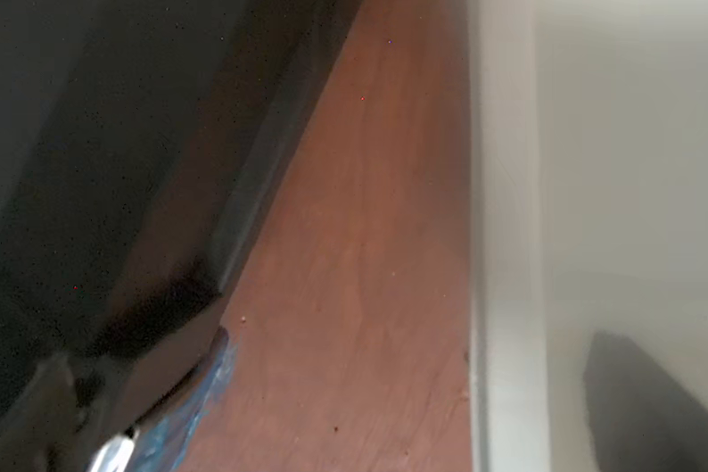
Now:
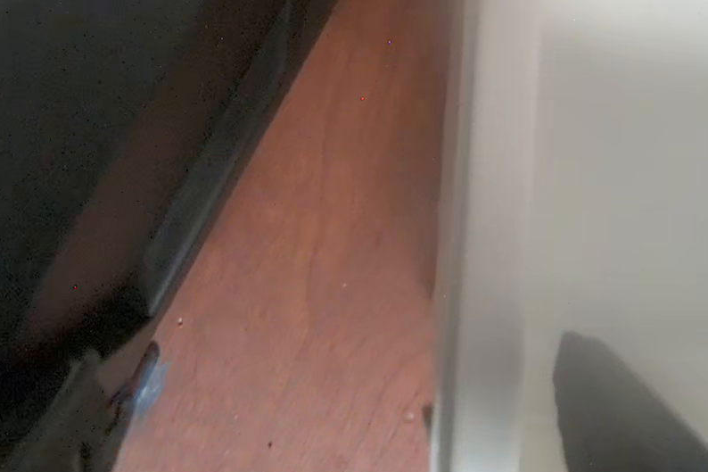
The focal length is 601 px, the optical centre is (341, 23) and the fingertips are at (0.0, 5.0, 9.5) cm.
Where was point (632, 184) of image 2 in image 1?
[656, 159]
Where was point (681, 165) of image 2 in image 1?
[704, 136]
